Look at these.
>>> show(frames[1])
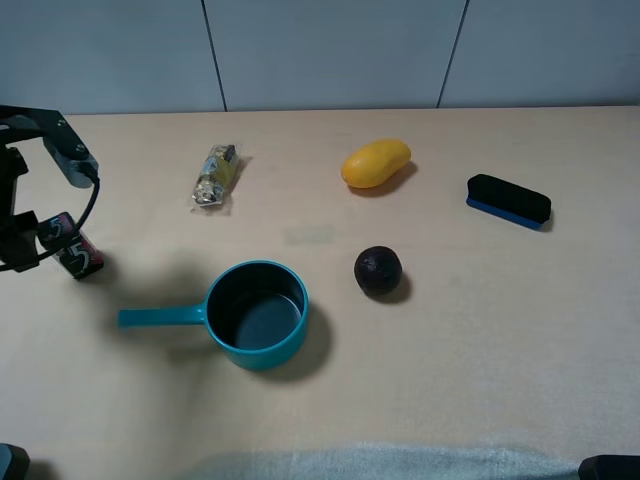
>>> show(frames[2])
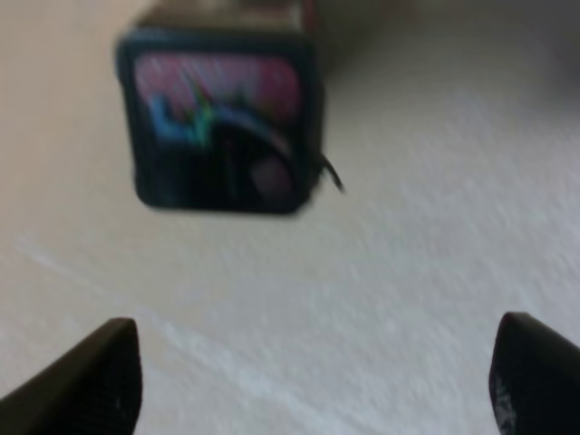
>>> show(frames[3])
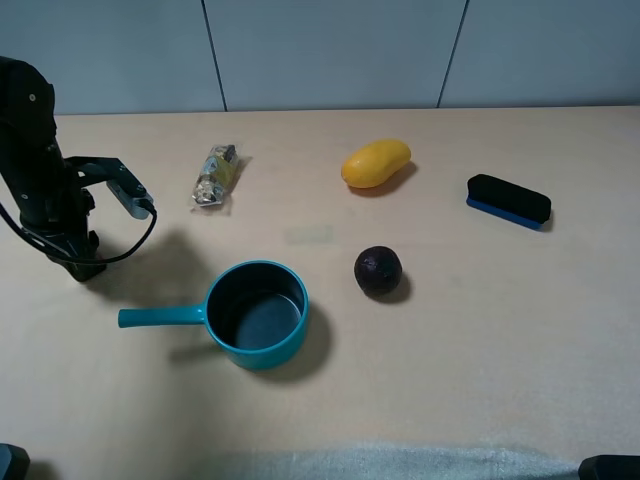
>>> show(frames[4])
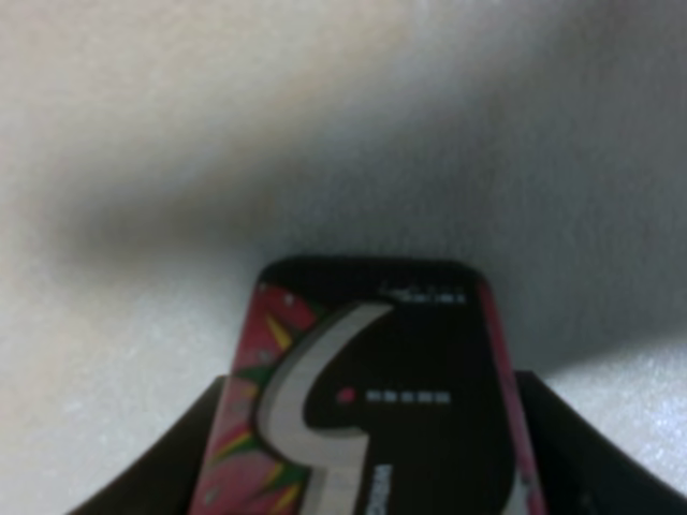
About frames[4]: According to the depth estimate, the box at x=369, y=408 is 9 cm from the camera.
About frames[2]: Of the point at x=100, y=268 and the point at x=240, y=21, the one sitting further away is the point at x=100, y=268.
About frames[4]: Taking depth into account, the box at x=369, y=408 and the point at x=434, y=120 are 5 cm apart.
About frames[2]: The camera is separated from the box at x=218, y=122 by 12 cm.
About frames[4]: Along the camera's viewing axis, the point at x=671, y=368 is 14 cm out.
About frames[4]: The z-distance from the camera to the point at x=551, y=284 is 12 cm.
